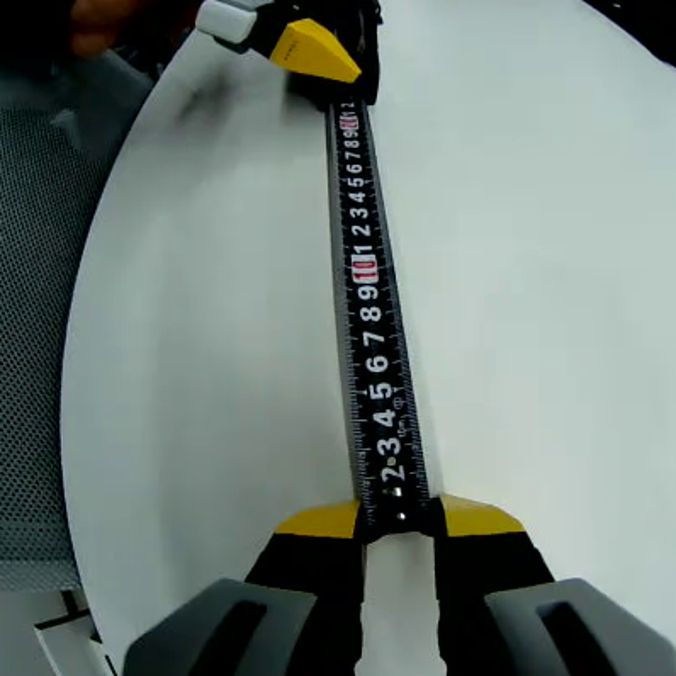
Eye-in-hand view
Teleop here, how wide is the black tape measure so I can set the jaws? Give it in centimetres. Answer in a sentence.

The real-world width of the black tape measure is close to 2.3 centimeters.

